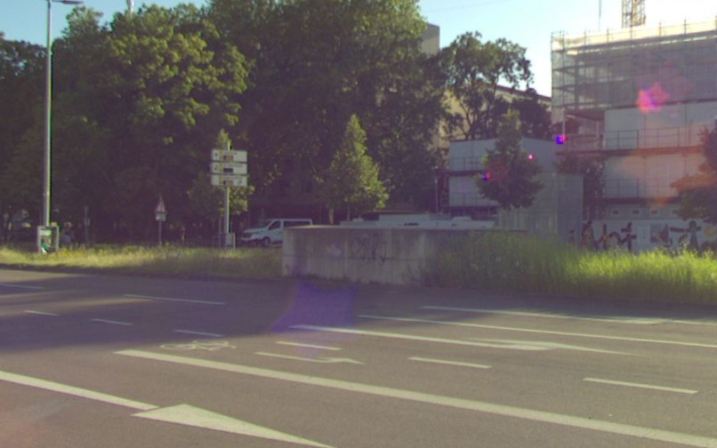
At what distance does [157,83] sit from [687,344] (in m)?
57.5

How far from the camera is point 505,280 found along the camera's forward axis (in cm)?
1537

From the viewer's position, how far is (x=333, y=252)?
18.0 meters

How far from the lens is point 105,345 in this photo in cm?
1076

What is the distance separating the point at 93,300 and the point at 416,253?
239 inches

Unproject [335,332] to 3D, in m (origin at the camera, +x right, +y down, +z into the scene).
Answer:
(-0.27, 1.34, 11.32)

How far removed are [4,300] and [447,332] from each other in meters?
9.74

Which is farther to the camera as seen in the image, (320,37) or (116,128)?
(320,37)

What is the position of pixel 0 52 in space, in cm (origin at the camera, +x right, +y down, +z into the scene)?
(-3053, -1421, 7677)

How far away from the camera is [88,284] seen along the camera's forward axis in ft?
68.8

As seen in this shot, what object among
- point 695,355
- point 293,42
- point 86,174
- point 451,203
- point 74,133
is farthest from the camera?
point 293,42

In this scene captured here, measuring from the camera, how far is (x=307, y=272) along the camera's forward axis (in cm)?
1844

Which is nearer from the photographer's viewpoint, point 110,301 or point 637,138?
point 110,301

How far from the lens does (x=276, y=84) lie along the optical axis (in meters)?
78.2

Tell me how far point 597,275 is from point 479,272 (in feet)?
8.00

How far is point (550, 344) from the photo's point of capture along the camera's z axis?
994 cm

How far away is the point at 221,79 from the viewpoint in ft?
223

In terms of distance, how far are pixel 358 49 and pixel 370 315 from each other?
67.1 m

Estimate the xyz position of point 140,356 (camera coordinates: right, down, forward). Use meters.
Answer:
(-2.36, 1.40, 9.80)

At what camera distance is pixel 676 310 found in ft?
42.2

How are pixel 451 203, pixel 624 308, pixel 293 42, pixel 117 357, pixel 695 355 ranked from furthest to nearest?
pixel 293 42, pixel 451 203, pixel 624 308, pixel 117 357, pixel 695 355

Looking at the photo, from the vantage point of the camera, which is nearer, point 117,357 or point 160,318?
point 117,357

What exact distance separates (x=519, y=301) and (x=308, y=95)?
60405 millimetres
